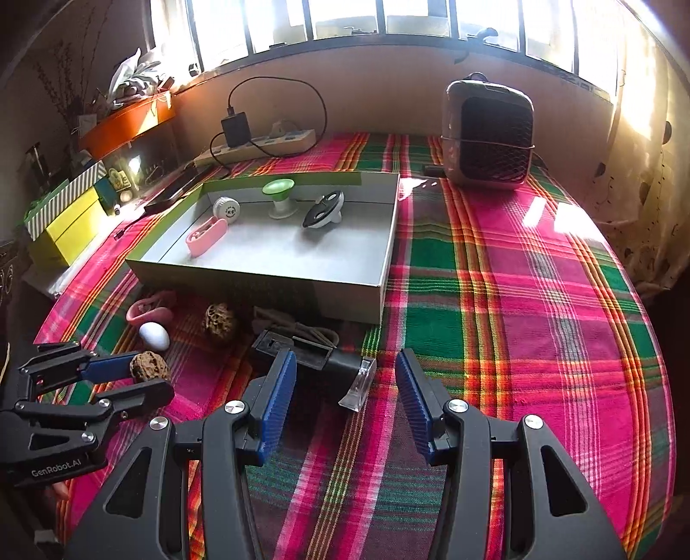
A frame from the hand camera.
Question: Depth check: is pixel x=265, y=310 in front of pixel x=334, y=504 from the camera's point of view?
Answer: no

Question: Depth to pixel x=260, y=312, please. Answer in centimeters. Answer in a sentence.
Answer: In this image, the depth of pixel x=260, y=312 is roughly 16.2 centimetres.

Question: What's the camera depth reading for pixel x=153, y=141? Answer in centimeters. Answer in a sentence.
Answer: Pixel x=153, y=141 is at a depth of 43.2 centimetres.

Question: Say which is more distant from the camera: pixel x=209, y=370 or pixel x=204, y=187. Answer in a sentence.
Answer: Of pixel x=209, y=370 and pixel x=204, y=187, the more distant from the viewpoint is pixel x=204, y=187.

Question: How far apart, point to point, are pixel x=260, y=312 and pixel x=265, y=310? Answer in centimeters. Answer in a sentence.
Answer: The direct distance between pixel x=260, y=312 and pixel x=265, y=310 works out to 0.3 centimetres.

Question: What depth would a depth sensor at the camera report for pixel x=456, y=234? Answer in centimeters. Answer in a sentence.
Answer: Pixel x=456, y=234 is at a depth of 21.7 centimetres.

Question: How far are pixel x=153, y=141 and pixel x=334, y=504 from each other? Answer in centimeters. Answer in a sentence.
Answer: The direct distance between pixel x=153, y=141 and pixel x=334, y=504 works out to 71.5 centimetres.

